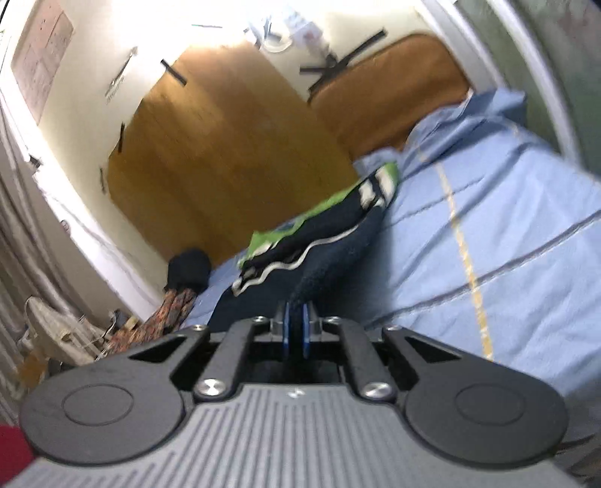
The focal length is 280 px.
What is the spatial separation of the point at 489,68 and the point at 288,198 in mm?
554

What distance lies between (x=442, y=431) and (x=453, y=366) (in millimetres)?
24

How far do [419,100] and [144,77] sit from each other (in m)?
0.727

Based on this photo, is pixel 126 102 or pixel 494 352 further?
pixel 126 102

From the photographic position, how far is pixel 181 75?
1.776ft

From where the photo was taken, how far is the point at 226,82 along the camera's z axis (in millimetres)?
538

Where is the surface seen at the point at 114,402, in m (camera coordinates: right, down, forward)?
(-0.045, 0.035, 0.047)

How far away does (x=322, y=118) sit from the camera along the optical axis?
0.549 metres

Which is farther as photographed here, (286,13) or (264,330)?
(286,13)

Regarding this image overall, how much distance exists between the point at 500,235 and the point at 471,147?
0.220 m

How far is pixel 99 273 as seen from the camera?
885mm

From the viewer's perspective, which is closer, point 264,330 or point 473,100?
point 264,330

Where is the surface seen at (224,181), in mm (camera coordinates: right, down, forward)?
(-200, -178, 662)

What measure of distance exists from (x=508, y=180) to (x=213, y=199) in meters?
0.649

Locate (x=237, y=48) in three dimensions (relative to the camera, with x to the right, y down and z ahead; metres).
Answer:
(-0.152, -0.463, 0.497)

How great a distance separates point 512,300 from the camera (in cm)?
14.8

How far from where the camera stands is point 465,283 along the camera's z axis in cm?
19.1

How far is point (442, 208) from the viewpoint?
290mm

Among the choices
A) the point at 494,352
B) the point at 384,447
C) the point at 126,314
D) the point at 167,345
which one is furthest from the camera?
the point at 126,314

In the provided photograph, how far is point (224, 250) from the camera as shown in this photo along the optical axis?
77.5 cm

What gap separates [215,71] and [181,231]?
1.523ft

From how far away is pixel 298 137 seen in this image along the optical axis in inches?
22.44

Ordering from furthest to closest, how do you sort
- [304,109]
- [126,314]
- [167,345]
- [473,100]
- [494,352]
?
[126,314] → [304,109] → [473,100] → [494,352] → [167,345]
